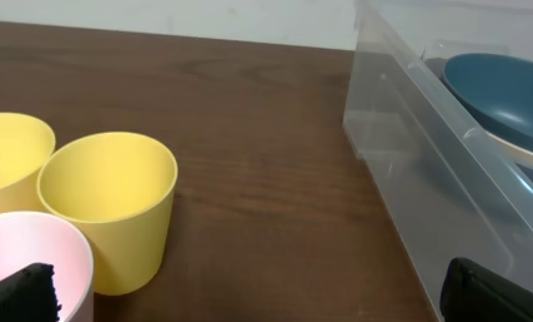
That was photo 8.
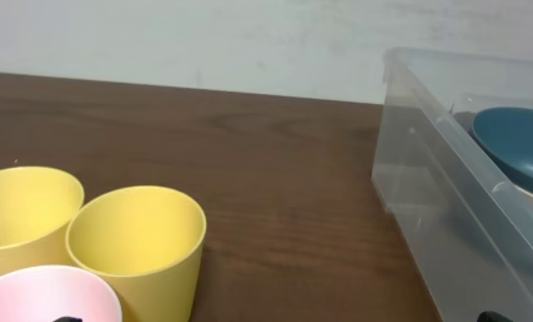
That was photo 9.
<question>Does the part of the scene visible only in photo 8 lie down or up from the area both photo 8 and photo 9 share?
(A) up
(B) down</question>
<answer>(B) down</answer>
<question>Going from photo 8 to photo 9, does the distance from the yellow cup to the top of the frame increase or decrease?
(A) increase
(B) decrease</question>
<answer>(A) increase</answer>
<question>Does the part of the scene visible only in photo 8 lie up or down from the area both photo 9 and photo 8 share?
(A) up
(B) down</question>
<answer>(B) down</answer>
